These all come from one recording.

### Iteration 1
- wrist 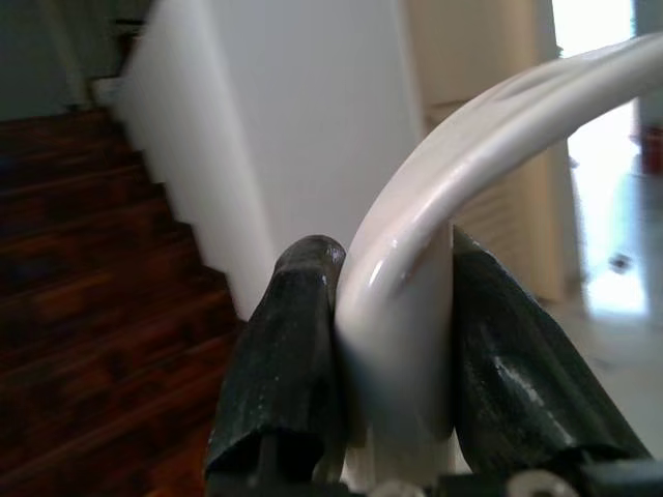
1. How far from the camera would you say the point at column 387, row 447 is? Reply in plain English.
I'd say 6.7 centimeters.

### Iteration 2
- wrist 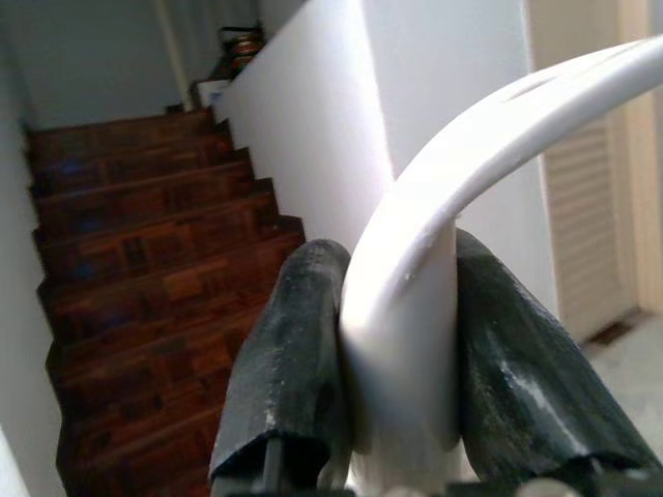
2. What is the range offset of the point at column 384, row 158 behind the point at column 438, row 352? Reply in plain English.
By about 88.3 centimeters.
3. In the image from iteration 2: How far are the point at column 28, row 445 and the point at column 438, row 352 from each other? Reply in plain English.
Around 105.7 centimeters.
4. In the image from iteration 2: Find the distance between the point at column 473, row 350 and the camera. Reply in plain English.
6.2 centimeters from the camera.
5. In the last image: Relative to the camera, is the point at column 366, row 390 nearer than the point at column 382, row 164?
yes
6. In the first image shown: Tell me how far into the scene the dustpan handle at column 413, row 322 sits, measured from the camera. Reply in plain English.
The depth is 6.1 centimeters.
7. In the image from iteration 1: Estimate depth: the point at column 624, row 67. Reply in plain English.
Maybe 8.7 centimeters.
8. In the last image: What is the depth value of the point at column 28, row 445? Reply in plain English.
It's about 83.0 centimeters away.
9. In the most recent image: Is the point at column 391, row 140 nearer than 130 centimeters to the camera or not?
yes
